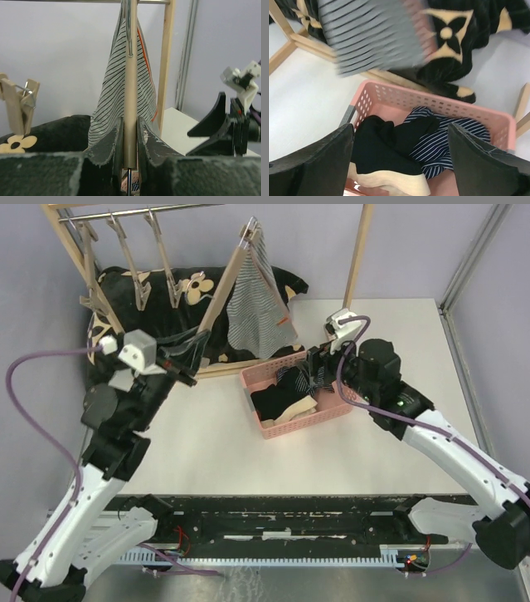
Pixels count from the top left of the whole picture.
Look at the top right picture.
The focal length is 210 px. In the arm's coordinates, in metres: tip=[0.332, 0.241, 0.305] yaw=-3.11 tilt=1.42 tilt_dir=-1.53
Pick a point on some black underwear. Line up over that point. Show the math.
Black underwear: at (379, 141)
Where the gripper would land: (405, 182)
Error right in the image ≈ -0.041 m
Error up in the image ≈ 0.060 m
Image right, in the arm's axes = (cos(yaw), sin(yaw)) = (cos(-3.11), sin(-3.11)) = (-1.000, -0.032)
Image up, in the arm's axes = (-sin(yaw), cos(yaw)) = (0.032, -1.000)
Move = error right × image right + error up × image up = -0.041 × (-1.000, -0.032) + 0.060 × (0.032, -1.000) = (0.043, -0.059) m
New position = tip + move = (0.332, 0.241) + (0.043, -0.059) = (0.375, 0.182) m
Length of the move = √(0.043² + (-0.059)²) = 0.073 m
Lined up before moving (within 0.02 m)? 0.073 ≥ 0.02, so no
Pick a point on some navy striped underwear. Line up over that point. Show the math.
Navy striped underwear: at (442, 143)
Where the gripper would land: (405, 182)
Error right in the image ≈ 0.064 m
Error up in the image ≈ 0.063 m
Image right, in the arm's axes = (cos(yaw), sin(yaw)) = (cos(-3.11), sin(-3.11)) = (-1.000, -0.032)
Image up, in the arm's axes = (-sin(yaw), cos(yaw)) = (0.032, -1.000)
Move = error right × image right + error up × image up = 0.064 × (-1.000, -0.032) + 0.063 × (0.032, -1.000) = (-0.062, -0.065) m
New position = tip + move = (0.332, 0.241) + (-0.062, -0.065) = (0.270, 0.176) m
Length of the move = √((-0.062)² + (-0.065)²) = 0.090 m
Lined up before moving (within 0.02 m)? 0.090 ≥ 0.02, so no
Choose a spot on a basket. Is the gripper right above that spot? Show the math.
Basket: at (430, 100)
Where the gripper would land: (405, 182)
Error right in the image ≈ 0.050 m
Error up in the image ≈ 0.151 m
Image right, in the arm's axes = (cos(yaw), sin(yaw)) = (cos(-3.11), sin(-3.11)) = (-1.000, -0.032)
Image up, in the arm's axes = (-sin(yaw), cos(yaw)) = (0.032, -1.000)
Move = error right × image right + error up × image up = 0.050 × (-1.000, -0.032) + 0.151 × (0.032, -1.000) = (-0.045, -0.153) m
New position = tip + move = (0.332, 0.241) + (-0.045, -0.153) = (0.287, 0.088) m
Length of the move = √((-0.045)² + (-0.153)²) = 0.159 m
Lined up (within 0.02 m)? 0.159 ≥ 0.02, so no
